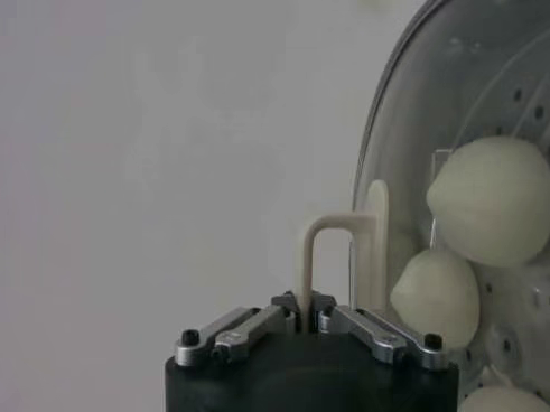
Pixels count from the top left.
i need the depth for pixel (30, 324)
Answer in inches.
The camera is 20.2 in from pixel (30, 324).

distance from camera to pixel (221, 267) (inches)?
Around 20.8 in.

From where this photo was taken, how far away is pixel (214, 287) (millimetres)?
Estimated at 528 mm.

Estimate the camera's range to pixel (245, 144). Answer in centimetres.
The camera is 53.5 cm from pixel (245, 144).

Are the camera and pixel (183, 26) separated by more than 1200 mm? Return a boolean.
False

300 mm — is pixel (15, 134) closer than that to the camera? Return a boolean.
False

